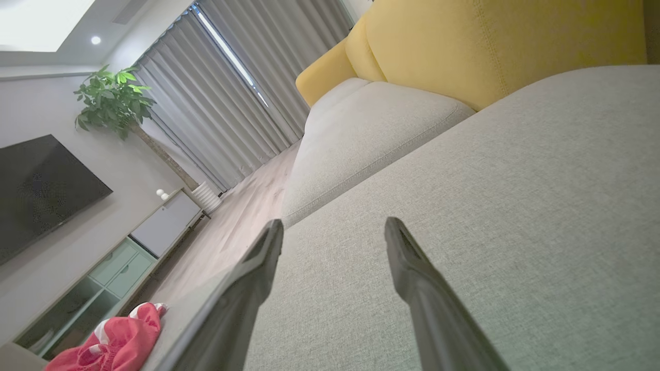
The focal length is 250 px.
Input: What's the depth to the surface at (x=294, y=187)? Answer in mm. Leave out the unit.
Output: 747
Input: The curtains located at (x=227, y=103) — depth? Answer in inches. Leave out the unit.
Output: 137.6
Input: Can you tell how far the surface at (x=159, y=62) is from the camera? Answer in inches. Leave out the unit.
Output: 127.9
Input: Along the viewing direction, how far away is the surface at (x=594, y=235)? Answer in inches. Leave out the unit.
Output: 6.5
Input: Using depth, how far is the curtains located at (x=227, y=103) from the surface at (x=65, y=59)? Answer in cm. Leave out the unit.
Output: 175.6
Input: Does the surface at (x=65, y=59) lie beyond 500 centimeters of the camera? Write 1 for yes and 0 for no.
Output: 0
